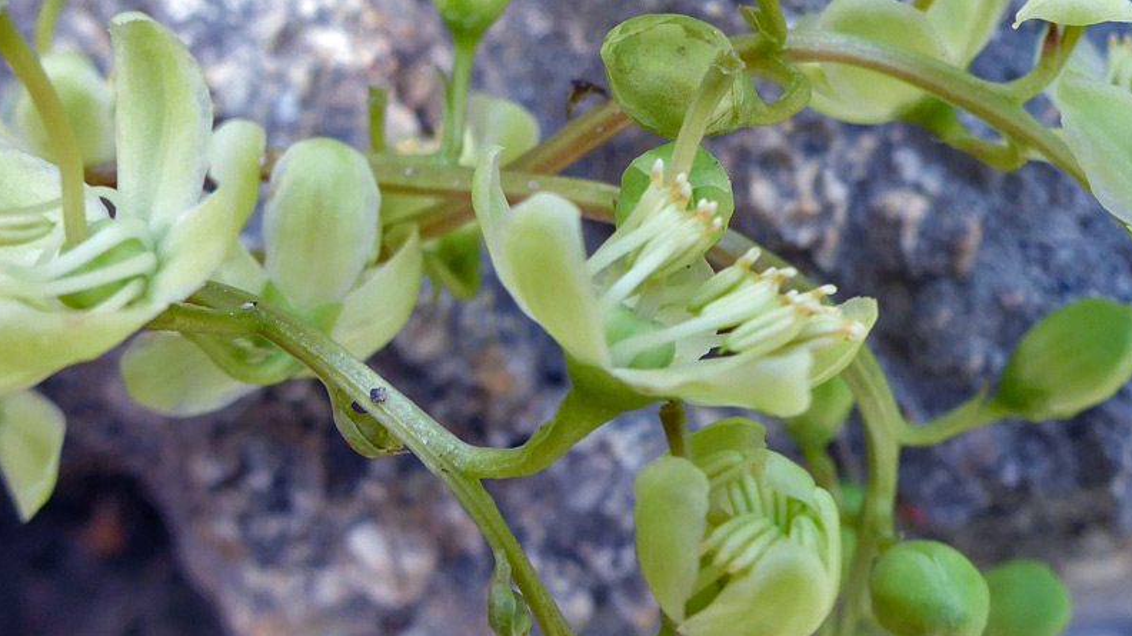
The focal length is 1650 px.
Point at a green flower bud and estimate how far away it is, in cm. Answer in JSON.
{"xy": [736, 540], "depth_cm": 7.7}
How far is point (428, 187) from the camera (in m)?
0.092
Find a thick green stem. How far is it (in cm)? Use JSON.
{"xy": [439, 459], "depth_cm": 7.9}
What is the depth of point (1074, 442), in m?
0.118
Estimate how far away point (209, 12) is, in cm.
11.4
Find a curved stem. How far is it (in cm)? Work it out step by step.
Position in the image: (941, 87)
Opposite edges: (798, 32), (1085, 176)
Apparent size = √((1085 − 798)² + (176 − 32)²) = 321 px
Physical size ≈ 1.7 cm
Distance = focal length × physical size / apparent size = 1650 × 1.7 / 321 = 8.7 cm
